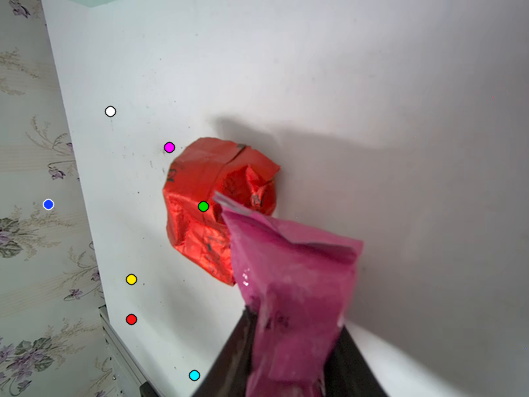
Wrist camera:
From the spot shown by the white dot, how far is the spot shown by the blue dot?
About 30.2 cm.
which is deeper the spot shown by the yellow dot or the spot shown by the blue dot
The spot shown by the blue dot.
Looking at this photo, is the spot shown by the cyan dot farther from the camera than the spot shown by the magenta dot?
Yes.
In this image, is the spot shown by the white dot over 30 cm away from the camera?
No.
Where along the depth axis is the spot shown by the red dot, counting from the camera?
About 31.5 cm.
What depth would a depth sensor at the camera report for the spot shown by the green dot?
About 9.6 cm.
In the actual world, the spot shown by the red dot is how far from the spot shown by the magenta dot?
About 26.5 cm.
